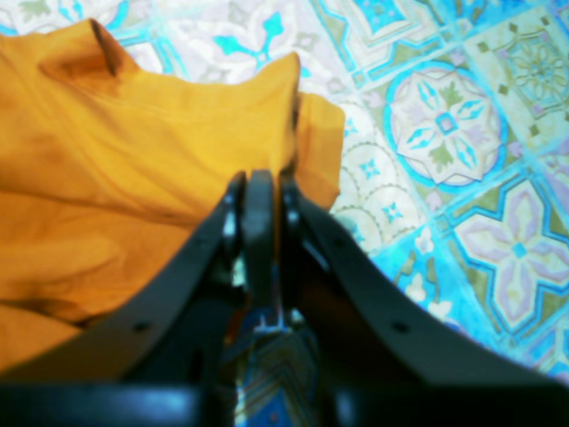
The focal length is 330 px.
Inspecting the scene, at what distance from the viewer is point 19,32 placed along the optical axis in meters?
0.17

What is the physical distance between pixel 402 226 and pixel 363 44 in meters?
0.12

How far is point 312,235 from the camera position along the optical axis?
0.09m

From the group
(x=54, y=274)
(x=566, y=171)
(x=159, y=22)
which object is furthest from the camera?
(x=566, y=171)

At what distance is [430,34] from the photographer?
22.8 centimetres

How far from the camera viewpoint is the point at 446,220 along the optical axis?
7.92 inches

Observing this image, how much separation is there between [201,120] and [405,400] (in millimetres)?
143

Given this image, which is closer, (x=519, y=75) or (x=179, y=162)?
(x=179, y=162)

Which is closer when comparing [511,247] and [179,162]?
[179,162]

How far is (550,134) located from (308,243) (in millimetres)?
237

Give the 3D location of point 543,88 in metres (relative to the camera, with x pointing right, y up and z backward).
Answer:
(0.185, 0.089, -0.240)

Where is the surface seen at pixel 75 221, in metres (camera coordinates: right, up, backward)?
(-0.093, -0.004, -0.139)

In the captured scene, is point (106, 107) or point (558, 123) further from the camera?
point (558, 123)

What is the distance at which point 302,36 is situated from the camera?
0.20m

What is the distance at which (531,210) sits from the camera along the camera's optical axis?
8.50 inches

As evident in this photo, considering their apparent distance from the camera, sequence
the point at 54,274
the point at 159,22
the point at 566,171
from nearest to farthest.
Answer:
the point at 54,274, the point at 159,22, the point at 566,171

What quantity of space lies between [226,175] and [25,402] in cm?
11.8

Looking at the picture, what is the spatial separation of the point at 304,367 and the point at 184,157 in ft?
0.40

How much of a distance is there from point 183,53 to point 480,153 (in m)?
0.20

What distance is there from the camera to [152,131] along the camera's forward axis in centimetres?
14.8

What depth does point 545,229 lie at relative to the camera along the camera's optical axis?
215 mm

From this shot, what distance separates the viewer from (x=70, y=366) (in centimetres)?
4.6

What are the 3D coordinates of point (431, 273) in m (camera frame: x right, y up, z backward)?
(0.084, -0.035, -0.192)
